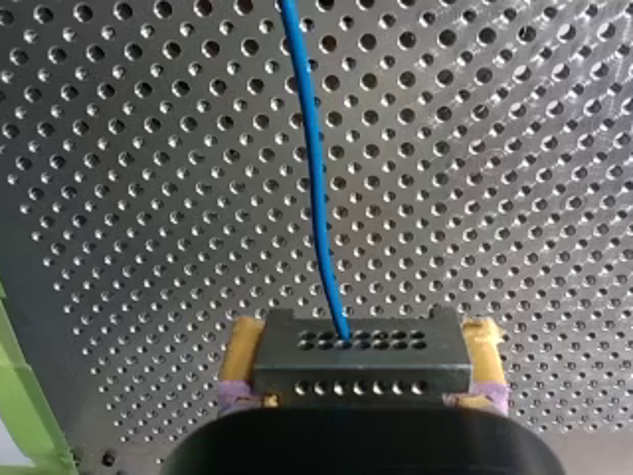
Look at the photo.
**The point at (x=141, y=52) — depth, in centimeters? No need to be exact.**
Estimated at 32cm.

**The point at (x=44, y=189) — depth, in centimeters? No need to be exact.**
Estimated at 36cm.

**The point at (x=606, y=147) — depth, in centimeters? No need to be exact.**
Estimated at 31cm.

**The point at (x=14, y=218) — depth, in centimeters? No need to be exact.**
Estimated at 38cm.

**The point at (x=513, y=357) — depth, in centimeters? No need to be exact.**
Estimated at 42cm.

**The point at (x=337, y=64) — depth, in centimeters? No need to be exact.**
Estimated at 31cm.

